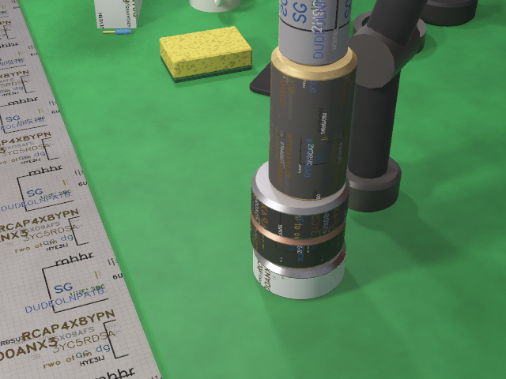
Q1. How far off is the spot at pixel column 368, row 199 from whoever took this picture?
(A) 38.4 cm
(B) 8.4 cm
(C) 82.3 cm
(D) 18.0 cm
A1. C

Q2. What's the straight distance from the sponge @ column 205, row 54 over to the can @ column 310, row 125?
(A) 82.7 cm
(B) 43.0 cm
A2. B

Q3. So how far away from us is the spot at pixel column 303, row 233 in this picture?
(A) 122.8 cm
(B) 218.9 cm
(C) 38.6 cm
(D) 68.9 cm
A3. D

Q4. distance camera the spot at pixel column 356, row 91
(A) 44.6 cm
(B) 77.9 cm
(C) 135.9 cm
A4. B

